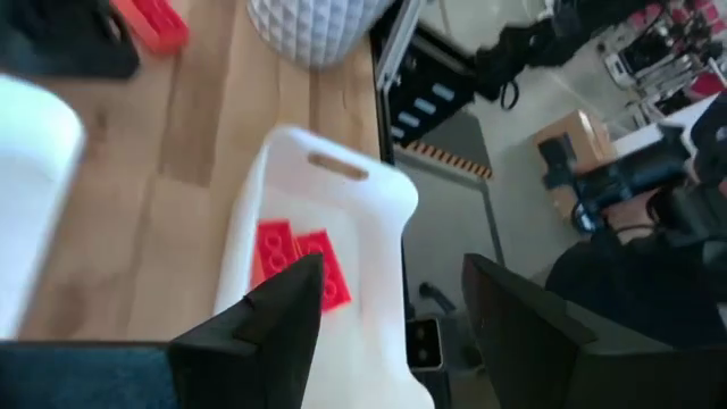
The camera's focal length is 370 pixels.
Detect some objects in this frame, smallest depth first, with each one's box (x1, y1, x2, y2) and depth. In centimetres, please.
white plastic bin: [0, 75, 84, 339]; 19.9 cm
red plastic block: [256, 220, 300, 279]; 26.4 cm
black plastic object: [406, 318, 444, 372]; 32.6 cm
white plastic bin: [215, 127, 433, 409]; 33.3 cm
black plastic object: [370, 0, 476, 147]; 59.5 cm
black plastic object: [419, 282, 457, 315]; 159.2 cm
cardboard box: [534, 110, 617, 219]; 266.6 cm

